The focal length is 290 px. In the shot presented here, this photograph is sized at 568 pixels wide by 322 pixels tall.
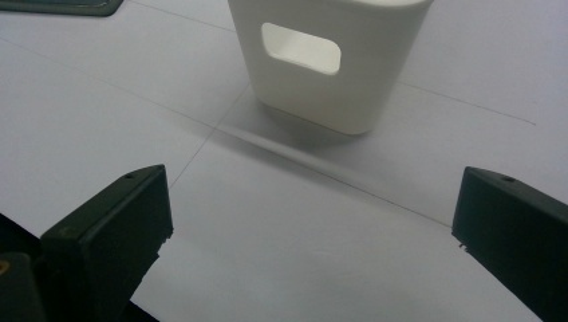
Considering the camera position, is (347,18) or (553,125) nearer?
(347,18)

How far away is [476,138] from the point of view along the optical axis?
0.622ft

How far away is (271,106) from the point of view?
0.207m

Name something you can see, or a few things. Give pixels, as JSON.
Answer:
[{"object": "white bin", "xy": [335, 61]}]

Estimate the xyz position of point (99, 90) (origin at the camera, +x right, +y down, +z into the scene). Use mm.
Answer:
(-142, -55, 224)

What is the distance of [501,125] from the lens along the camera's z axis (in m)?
0.194

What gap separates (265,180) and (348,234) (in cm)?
5.8

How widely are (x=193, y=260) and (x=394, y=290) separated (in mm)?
107

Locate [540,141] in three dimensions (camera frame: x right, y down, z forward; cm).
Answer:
(16.7, -1.3, 18.7)

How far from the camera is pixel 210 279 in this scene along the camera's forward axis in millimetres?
154

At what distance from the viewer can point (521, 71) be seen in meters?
0.216

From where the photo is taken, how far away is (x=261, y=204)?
173 mm

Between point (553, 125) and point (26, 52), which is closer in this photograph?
point (553, 125)

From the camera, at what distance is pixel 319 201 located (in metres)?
0.172

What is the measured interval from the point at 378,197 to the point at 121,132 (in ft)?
0.585

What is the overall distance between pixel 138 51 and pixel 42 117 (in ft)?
0.288

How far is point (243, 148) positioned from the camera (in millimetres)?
192

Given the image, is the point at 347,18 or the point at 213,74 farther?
the point at 213,74
